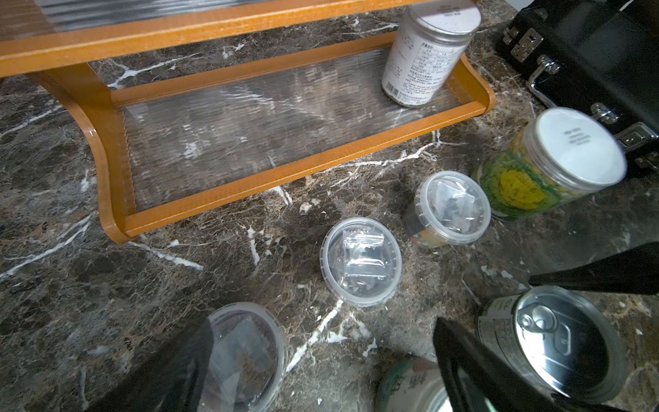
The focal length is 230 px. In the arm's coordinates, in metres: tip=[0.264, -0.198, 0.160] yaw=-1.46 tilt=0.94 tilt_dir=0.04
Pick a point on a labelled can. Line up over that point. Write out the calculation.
Labelled can: pixel (545, 329)
Going straight down, the gripper lands at: (310, 327)
Gap right in the picture ≈ 0.184 m
Gap up in the picture ≈ -0.002 m
Picture right, in the arm's axes = (cos(yaw), sin(yaw)) = (cos(-1.46), sin(-1.46)) = (0.111, -0.994)
Picture up, in the arm's axes = (-sin(yaw), cos(yaw)) = (0.994, 0.111)
Move = gap right * picture right + gap up * picture up = 0.184 * (0.111, -0.994) + (-0.002) * (0.994, 0.111) = (0.018, -0.183) m
Target = tip + move = (0.264, -0.198) + (0.018, -0.183) = (0.282, -0.381) m
Length of the move = sqrt(0.018^2 + (-0.183)^2) = 0.184 m
Already lined up (within 0.02 m)? 0.184 >= 0.02, so no
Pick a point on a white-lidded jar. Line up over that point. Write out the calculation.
White-lidded jar: pixel (438, 27)
Going straight down, the gripper lands at: (310, 327)
Gap right in the picture ≈ 0.122 m
Gap up in the picture ≈ 0.258 m
Picture right, in the arm's axes = (cos(yaw), sin(yaw)) = (cos(-1.46), sin(-1.46)) = (0.111, -0.994)
Picture up, in the arm's axes = (-sin(yaw), cos(yaw)) = (0.994, 0.111)
Move = gap right * picture right + gap up * picture up = 0.122 * (0.111, -0.994) + 0.258 * (0.994, 0.111) = (0.270, -0.093) m
Target = tip + move = (0.264, -0.198) + (0.270, -0.093) = (0.534, -0.291) m
Length of the move = sqrt(0.270^2 + (-0.093)^2) = 0.286 m
Already lined up (within 0.02 m)? 0.286 >= 0.02, so no
